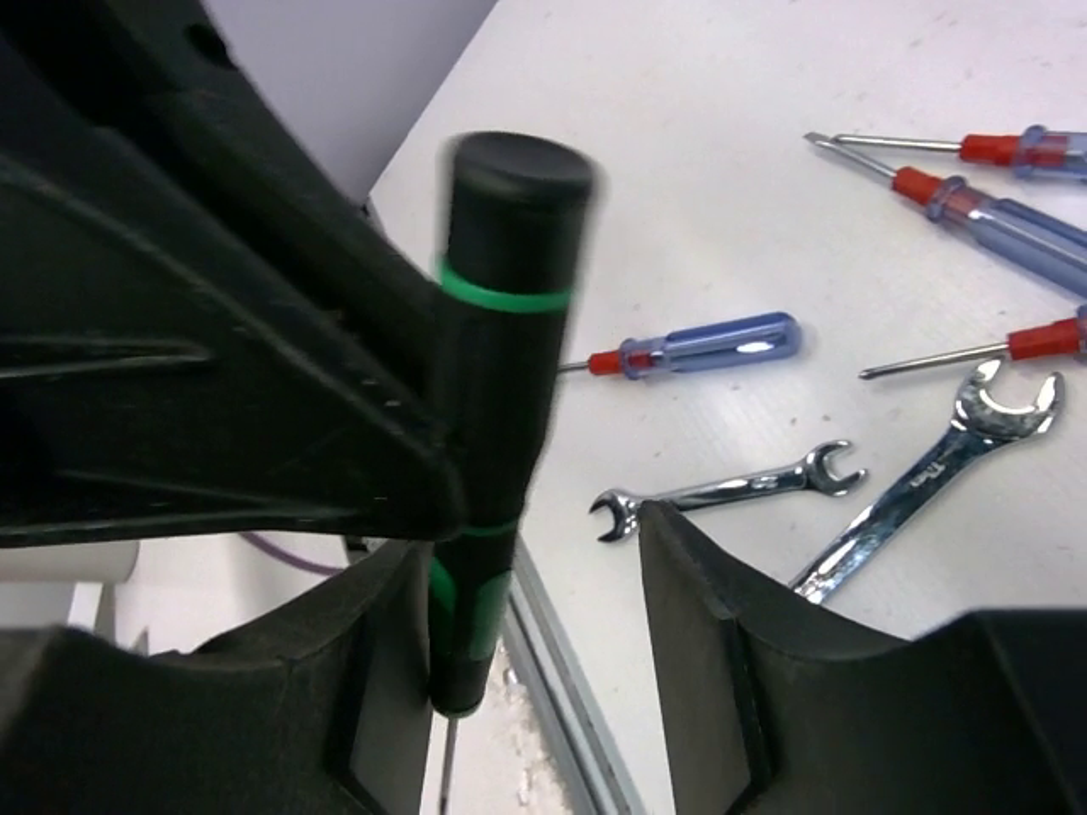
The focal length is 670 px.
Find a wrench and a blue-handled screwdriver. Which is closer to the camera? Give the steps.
Wrench: pixel (987, 425), depth ≈ 25.8 cm
Blue-handled screwdriver: pixel (765, 338), depth ≈ 31.8 cm
Compare the depths: 25.8 < 31.8
Closer: wrench
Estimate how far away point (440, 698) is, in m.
0.118
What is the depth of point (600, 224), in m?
0.431
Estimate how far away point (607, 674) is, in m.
0.352
